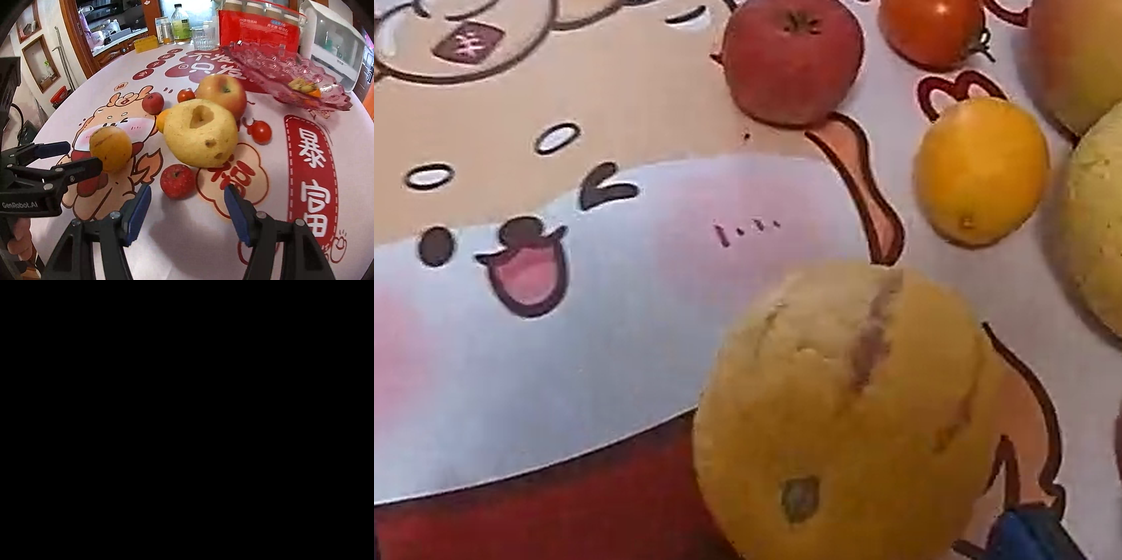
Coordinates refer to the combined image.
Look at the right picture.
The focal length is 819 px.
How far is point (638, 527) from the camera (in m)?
0.150
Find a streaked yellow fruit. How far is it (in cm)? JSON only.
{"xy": [845, 429], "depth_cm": 11.1}
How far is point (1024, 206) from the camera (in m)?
0.175
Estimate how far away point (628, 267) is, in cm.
17.8
